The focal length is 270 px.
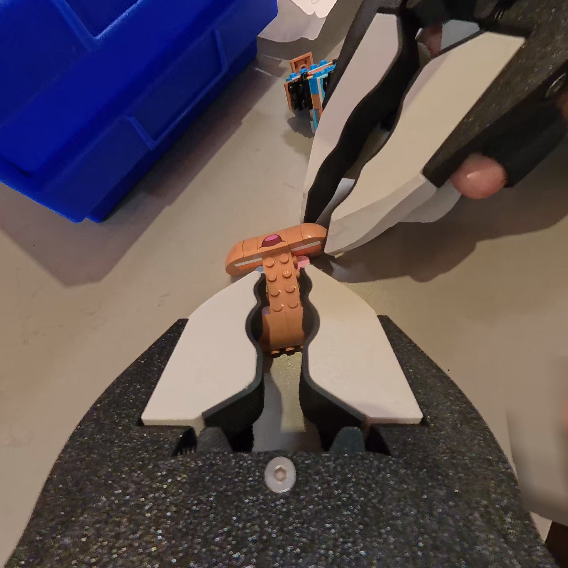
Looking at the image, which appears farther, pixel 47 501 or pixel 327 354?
pixel 327 354

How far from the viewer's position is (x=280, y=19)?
0.675ft

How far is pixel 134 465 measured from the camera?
0.175 feet

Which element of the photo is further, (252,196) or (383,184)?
(252,196)

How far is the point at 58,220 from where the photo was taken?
0.620 ft

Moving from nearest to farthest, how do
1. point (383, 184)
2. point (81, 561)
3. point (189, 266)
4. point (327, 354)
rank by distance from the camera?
point (81, 561)
point (327, 354)
point (383, 184)
point (189, 266)

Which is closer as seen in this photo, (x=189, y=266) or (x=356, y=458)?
(x=356, y=458)

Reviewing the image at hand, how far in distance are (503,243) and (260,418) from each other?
0.553 ft

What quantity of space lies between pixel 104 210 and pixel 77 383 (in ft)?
0.358

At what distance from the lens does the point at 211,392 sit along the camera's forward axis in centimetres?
6.8

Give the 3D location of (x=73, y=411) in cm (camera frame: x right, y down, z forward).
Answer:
(-11.6, 7.1, 14.5)

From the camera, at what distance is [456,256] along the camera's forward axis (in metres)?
0.155

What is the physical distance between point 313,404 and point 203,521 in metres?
0.036

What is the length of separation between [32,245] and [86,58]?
0.131 m

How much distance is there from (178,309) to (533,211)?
219 millimetres

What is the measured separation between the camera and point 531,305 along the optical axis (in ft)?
0.469

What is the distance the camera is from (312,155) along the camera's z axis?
0.138m

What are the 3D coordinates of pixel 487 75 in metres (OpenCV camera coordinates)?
(0.063, -0.064, 0.085)

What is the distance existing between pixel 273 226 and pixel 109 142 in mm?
99

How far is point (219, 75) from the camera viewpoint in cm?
17.9

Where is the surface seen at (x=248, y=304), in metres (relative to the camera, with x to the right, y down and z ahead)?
(-0.013, 0.008, 0.101)

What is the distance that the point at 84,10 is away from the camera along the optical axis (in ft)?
0.357

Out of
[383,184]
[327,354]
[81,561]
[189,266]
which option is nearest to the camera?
[81,561]
